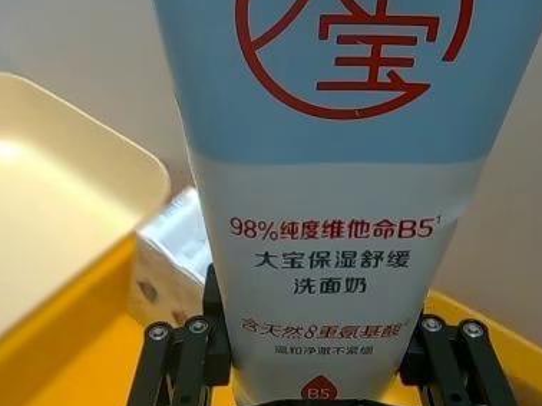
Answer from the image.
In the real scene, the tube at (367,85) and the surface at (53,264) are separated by 44.0 centimeters, point to point.
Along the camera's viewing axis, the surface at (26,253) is 47.7 centimeters out.
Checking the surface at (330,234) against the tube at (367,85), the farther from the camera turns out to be the surface at (330,234).
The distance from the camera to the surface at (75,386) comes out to 40.2 centimeters.
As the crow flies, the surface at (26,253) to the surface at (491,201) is 36.8 centimeters.
